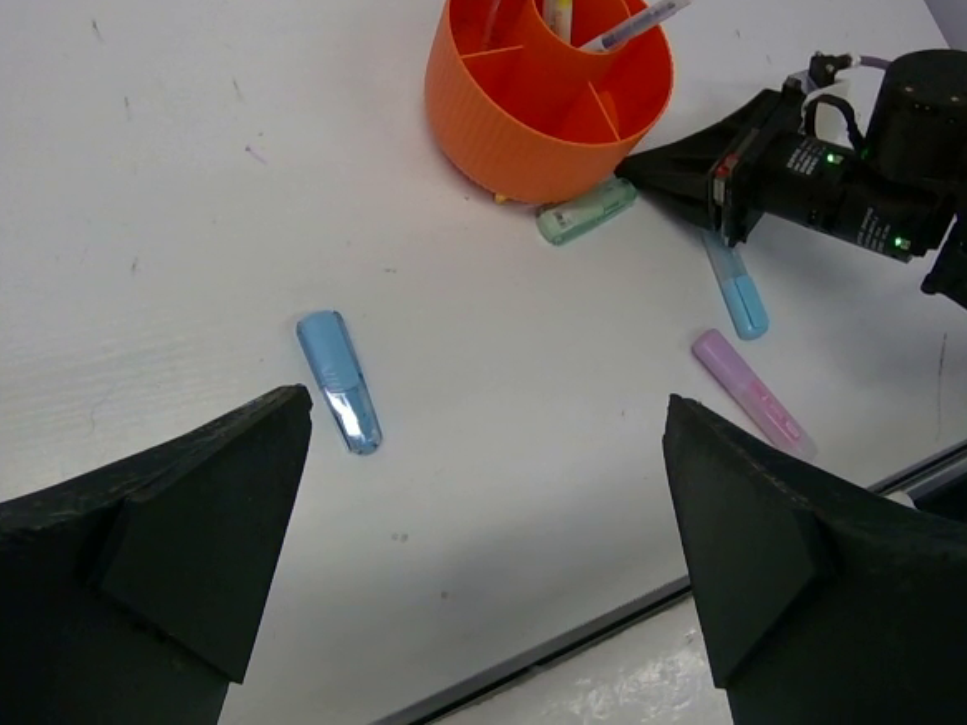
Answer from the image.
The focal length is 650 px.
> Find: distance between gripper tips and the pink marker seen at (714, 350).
approximately 34.0 centimetres
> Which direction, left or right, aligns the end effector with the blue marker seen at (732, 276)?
right
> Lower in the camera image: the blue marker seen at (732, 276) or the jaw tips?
the jaw tips
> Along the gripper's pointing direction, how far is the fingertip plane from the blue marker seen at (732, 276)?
approximately 26.0 centimetres
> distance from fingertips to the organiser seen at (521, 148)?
approximately 25.9 centimetres
